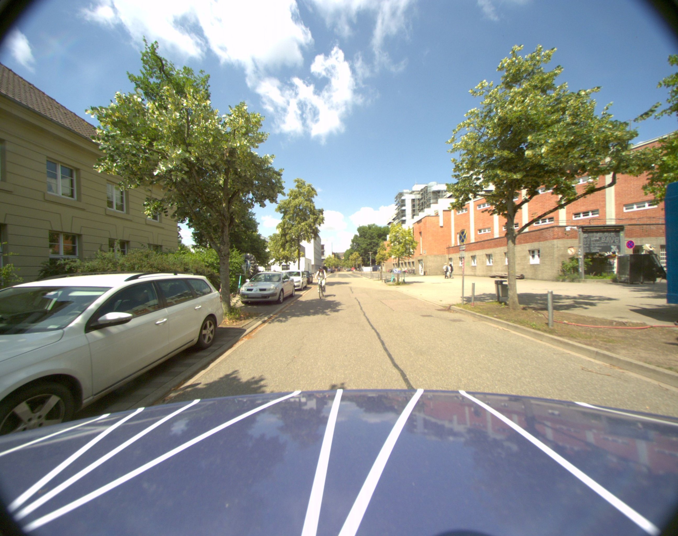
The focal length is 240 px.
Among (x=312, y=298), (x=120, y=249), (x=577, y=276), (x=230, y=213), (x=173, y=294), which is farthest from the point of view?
(x=577, y=276)

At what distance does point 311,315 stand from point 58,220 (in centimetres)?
1211

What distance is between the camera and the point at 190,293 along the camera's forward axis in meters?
4.42

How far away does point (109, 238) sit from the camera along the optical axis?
12796 mm

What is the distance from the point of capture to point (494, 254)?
24878 millimetres

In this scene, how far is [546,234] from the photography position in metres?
18.5

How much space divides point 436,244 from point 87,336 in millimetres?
37746

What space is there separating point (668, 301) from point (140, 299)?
9.85 meters

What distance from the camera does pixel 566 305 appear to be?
29.9 ft

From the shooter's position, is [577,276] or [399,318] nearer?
[399,318]

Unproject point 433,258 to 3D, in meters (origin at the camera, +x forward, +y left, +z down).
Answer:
(35.74, -13.97, -1.84)

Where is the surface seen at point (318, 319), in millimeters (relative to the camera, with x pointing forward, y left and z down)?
(7926, 738, 1625)

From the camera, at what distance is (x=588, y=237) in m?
16.3

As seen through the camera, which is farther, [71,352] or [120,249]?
[120,249]

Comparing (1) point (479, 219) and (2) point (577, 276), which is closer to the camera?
(2) point (577, 276)

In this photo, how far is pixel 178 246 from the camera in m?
18.3

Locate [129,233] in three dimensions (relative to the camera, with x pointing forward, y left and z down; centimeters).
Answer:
(1403, 1242, -217)

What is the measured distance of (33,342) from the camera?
229 cm

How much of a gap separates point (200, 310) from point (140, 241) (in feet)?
47.6

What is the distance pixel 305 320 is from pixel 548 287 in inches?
658

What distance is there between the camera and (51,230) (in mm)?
10240

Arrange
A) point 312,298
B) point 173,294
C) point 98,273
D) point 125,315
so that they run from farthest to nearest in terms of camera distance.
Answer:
point 312,298
point 98,273
point 173,294
point 125,315

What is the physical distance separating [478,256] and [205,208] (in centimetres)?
2906
